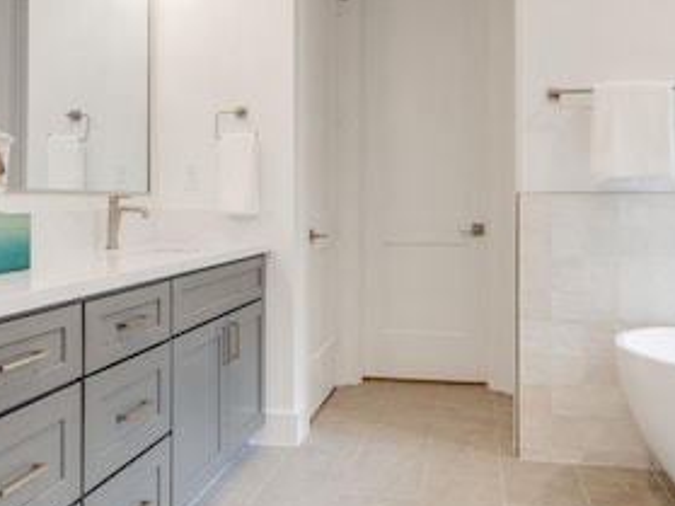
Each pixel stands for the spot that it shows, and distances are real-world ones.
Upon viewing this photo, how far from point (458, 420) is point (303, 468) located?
89 cm

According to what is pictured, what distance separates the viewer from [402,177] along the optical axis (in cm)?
369

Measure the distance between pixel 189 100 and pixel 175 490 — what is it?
154cm

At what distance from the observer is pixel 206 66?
8.89ft

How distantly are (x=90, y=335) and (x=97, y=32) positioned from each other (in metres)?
1.33

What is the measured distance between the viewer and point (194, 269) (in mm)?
2037

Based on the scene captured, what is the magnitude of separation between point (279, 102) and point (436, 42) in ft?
4.38

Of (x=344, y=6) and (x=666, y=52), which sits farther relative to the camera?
(x=344, y=6)

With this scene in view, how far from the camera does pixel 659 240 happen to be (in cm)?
247

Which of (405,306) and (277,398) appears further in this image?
(405,306)

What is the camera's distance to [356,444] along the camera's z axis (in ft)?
9.15

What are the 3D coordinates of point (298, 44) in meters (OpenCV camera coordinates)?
(-0.16, -0.87, 2.69)

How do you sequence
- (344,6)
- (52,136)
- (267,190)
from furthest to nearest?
(344,6)
(267,190)
(52,136)

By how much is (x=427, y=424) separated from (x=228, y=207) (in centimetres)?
134

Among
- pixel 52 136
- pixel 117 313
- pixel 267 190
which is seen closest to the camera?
pixel 117 313

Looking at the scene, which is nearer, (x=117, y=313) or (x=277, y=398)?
(x=117, y=313)

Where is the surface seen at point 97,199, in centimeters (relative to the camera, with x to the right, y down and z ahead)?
(-88, -21, 245)

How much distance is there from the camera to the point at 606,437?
255 cm

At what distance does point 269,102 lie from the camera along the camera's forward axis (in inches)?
105

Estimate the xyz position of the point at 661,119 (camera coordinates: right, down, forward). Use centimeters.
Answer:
(119, -49, 233)

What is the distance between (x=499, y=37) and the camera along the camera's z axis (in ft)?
11.2

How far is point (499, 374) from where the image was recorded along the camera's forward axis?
11.6 feet

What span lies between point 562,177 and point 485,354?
1404 millimetres
